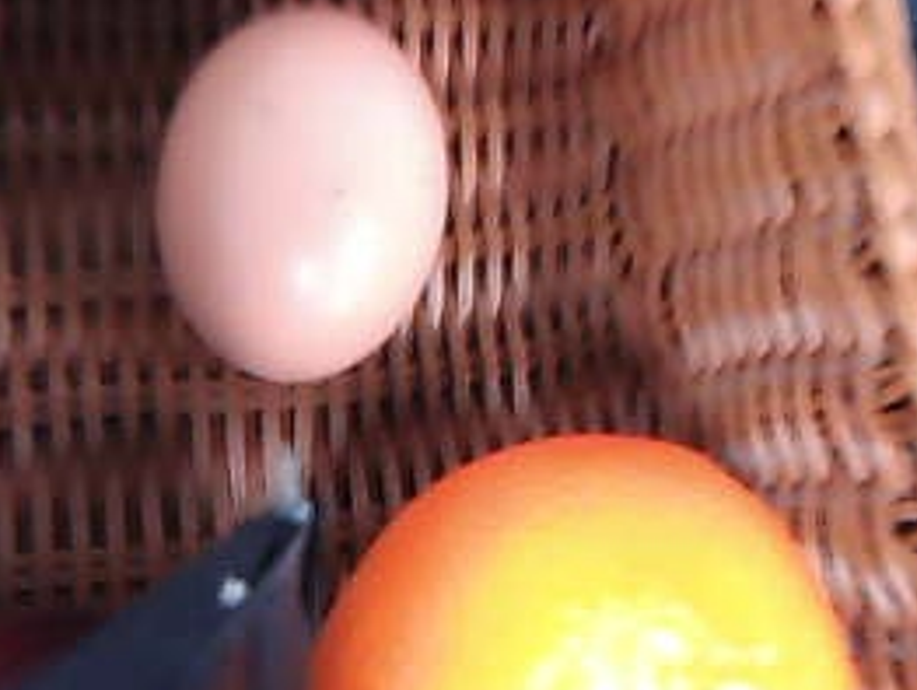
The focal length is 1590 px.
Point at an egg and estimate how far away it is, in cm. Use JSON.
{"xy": [306, 162], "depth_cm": 23.6}
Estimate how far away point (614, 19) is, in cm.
30.1
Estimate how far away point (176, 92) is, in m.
0.270
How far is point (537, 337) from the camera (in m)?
0.282
